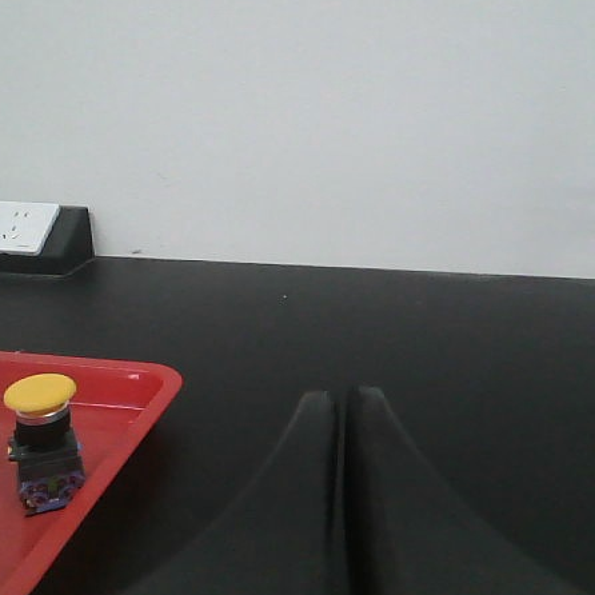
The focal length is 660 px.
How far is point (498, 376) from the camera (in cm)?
59.9
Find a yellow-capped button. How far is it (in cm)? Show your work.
Position in the image: (43, 394)
Edge pixels: (4, 394), (74, 394)
Apparent size = 74 − 4 = 70 px
Physical size ≈ 3.9 cm
Depth = focal length × physical size ÷ apparent size = 660 × 3.9 ÷ 70 = 36.8 cm
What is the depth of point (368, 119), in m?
0.84
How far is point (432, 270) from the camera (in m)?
0.90
